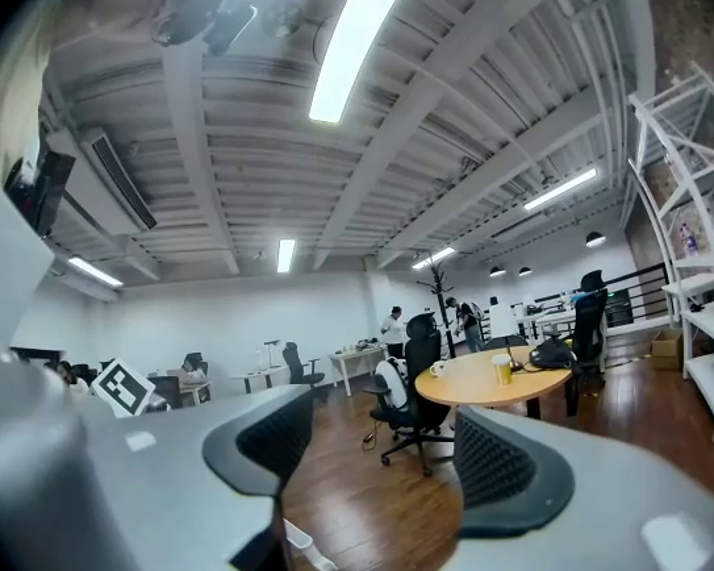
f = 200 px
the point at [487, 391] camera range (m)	0.71
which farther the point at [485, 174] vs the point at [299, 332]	point at [299, 332]
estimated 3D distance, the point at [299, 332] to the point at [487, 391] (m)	3.84
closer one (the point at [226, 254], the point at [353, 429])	point at [353, 429]
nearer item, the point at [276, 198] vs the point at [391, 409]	point at [391, 409]
